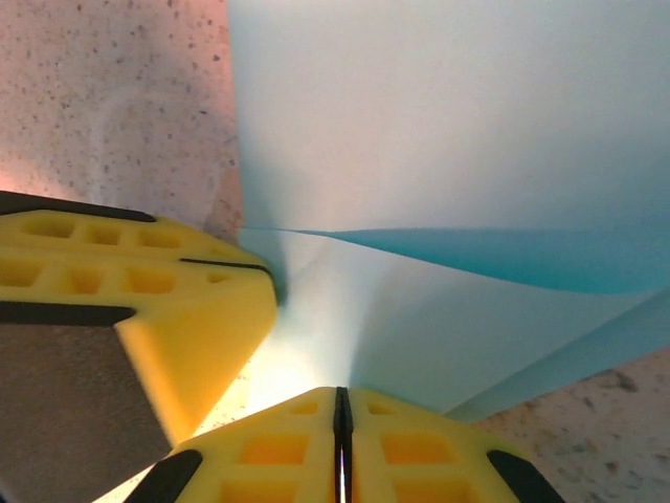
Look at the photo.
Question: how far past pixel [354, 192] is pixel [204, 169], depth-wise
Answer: 3.0 centimetres.

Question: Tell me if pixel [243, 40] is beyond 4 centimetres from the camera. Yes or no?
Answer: Yes.

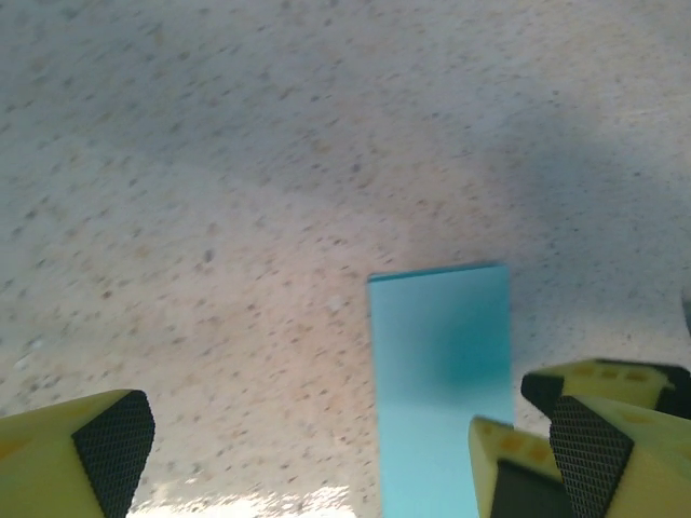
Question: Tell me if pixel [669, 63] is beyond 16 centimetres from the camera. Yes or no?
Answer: Yes.

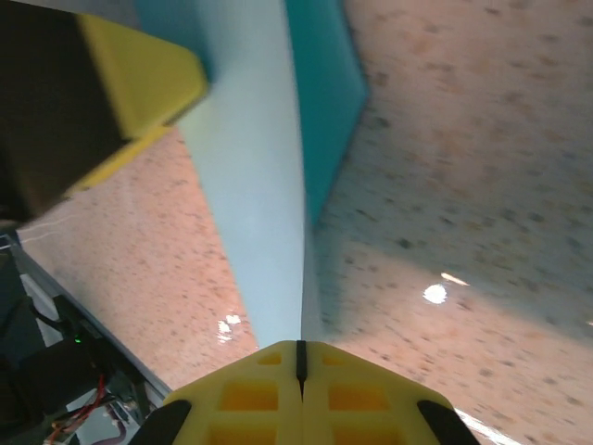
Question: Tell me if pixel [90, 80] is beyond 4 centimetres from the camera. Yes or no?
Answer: Yes.

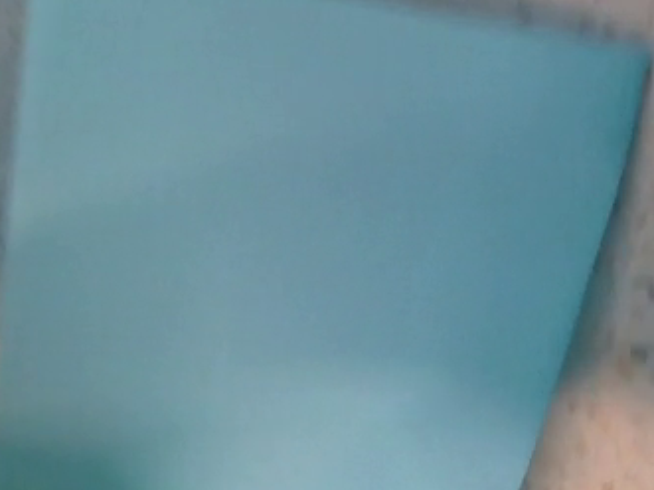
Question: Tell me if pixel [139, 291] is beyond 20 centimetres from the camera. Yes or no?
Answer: No.

